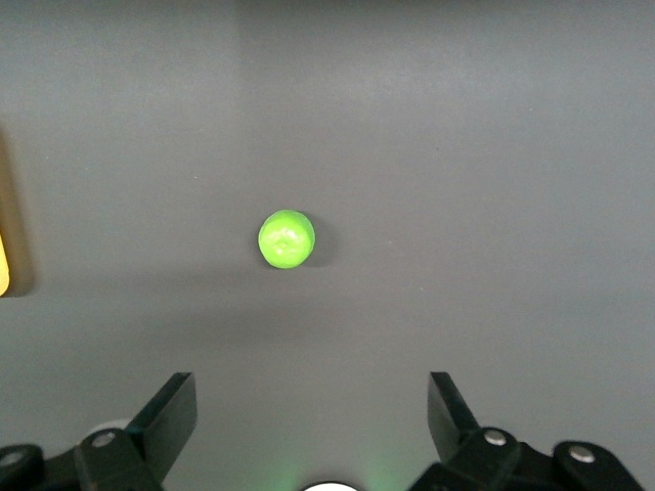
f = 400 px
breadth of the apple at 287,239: 7.9 centimetres
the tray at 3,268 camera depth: 56.3 centimetres
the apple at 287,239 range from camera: 51.0 centimetres
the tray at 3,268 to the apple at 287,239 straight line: 41.9 centimetres
